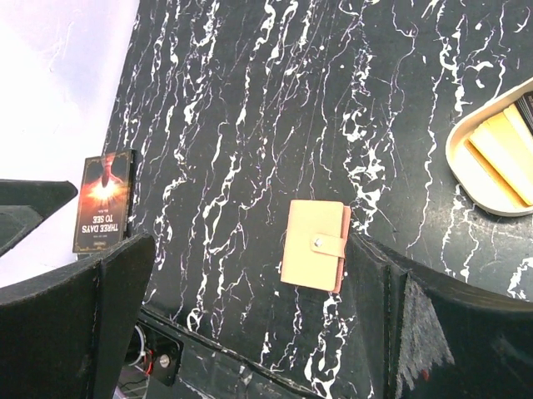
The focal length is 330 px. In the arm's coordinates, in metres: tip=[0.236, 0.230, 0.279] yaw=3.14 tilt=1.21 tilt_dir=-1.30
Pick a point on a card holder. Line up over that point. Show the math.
Card holder: pixel (319, 224)
Spot straight below the gripper: (391, 263)
Offset right in the picture ≈ -0.075 m
Offset up in the picture ≈ 0.049 m
Picture right, in the arm's axes = (cos(yaw), sin(yaw)) = (cos(3.14), sin(3.14)) = (-1.000, 0.002)
Picture up, in the arm's axes = (-sin(yaw), cos(yaw)) = (-0.002, -1.000)
Move = offset right × picture right + offset up × picture up = -0.075 × (-1.000, 0.002) + 0.049 × (-0.002, -1.000) = (0.075, -0.049) m
New position = tip + move = (0.236, 0.230) + (0.075, -0.049) = (0.311, 0.181) m
Distance to move = √(0.075² + (-0.049)²) = 0.090 m
Lined up to begin with (within 0.02 m)? 0.090 ≥ 0.02, so no
